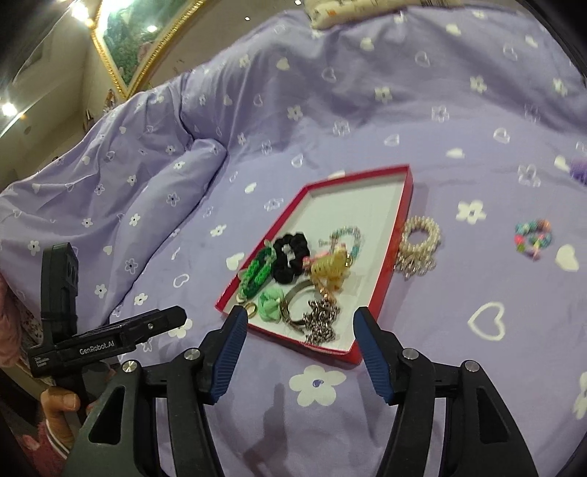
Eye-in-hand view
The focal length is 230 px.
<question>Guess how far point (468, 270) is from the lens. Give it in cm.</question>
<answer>Approximately 17.5 cm.</answer>
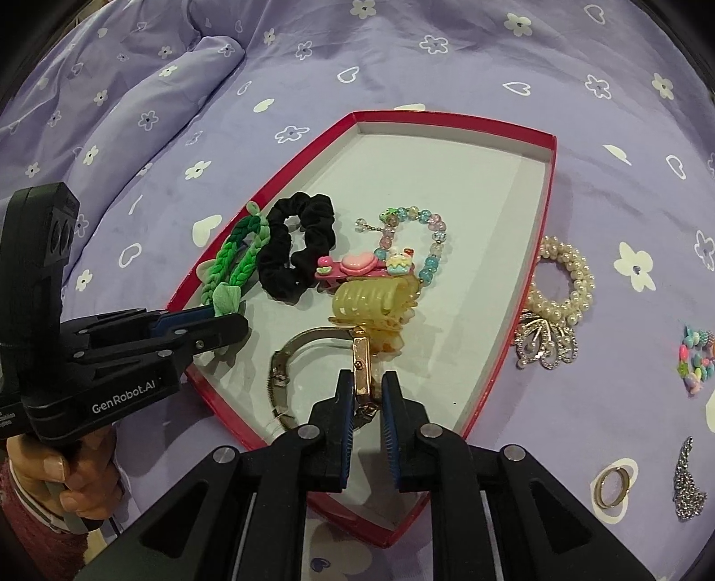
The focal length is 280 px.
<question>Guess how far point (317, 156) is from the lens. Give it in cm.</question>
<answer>Approximately 24.6 cm.</answer>
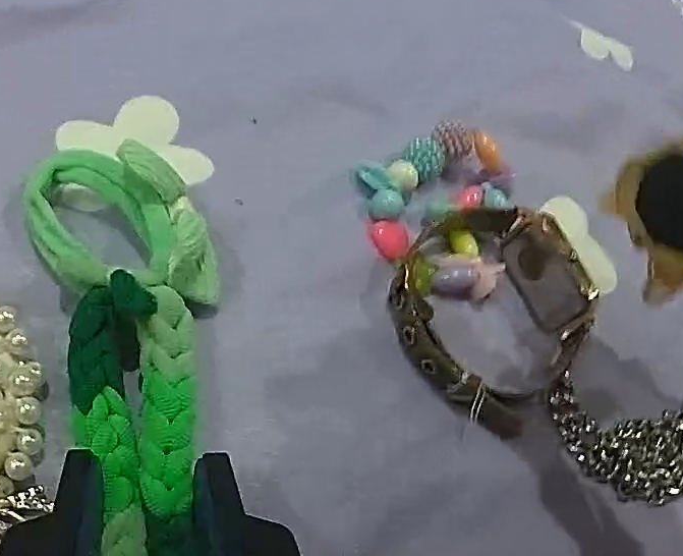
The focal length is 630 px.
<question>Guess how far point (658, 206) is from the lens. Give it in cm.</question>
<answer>Approximately 10.7 cm.</answer>
